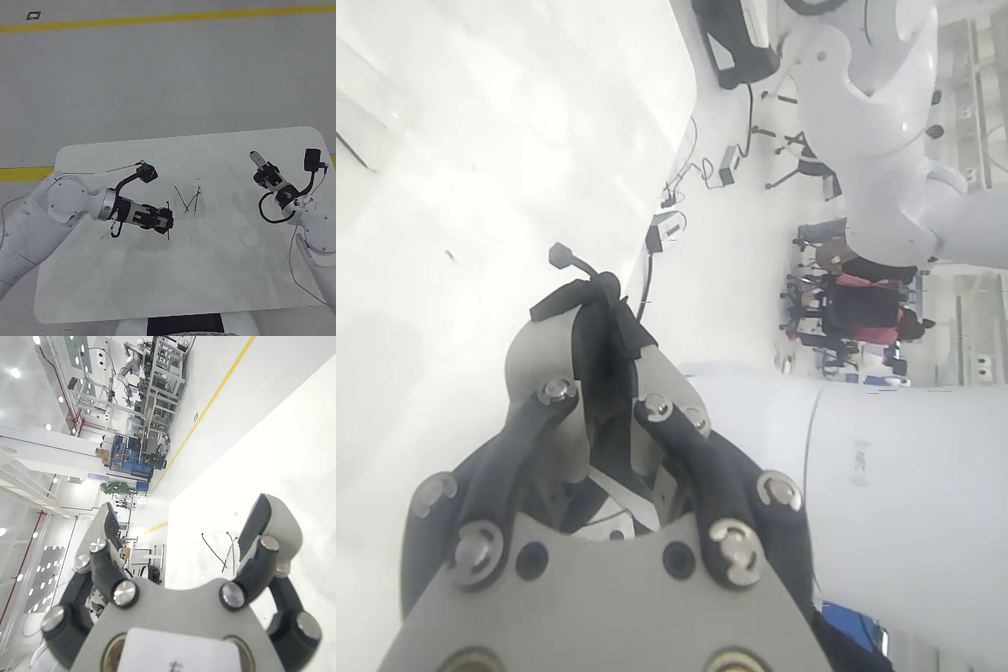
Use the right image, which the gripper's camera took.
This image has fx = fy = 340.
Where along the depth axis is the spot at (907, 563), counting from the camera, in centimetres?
31.2 centimetres
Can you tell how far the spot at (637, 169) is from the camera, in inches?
17.5 inches
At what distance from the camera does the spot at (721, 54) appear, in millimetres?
2042 millimetres
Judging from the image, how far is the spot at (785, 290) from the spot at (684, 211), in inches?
95.1 inches
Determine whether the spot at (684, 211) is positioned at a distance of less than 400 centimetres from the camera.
yes
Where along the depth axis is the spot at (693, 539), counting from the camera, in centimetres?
6.6 centimetres
